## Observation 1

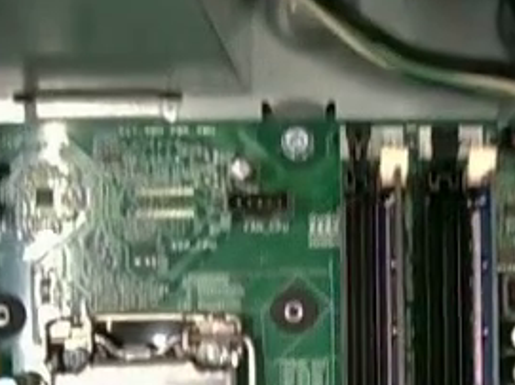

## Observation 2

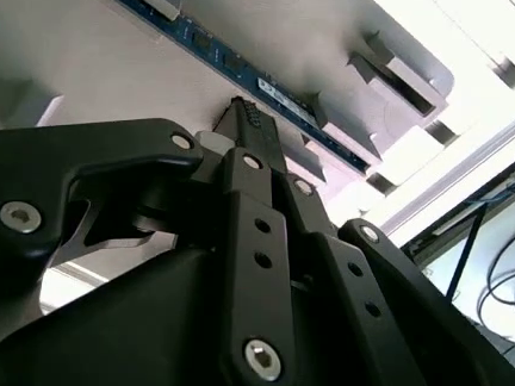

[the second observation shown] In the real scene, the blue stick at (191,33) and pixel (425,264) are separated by 49.6 inches, point to point.
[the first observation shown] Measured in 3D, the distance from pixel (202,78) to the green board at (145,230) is 1.6 inches.
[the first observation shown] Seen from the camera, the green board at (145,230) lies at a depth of 7.9 inches.
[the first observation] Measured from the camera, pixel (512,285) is 7.1 inches away.
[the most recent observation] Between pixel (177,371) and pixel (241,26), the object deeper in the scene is pixel (241,26).
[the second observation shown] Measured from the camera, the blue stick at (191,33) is 7.0 inches away.
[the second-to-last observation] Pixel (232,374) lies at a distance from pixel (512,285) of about 2.9 inches.
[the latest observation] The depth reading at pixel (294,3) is 7.5 inches.
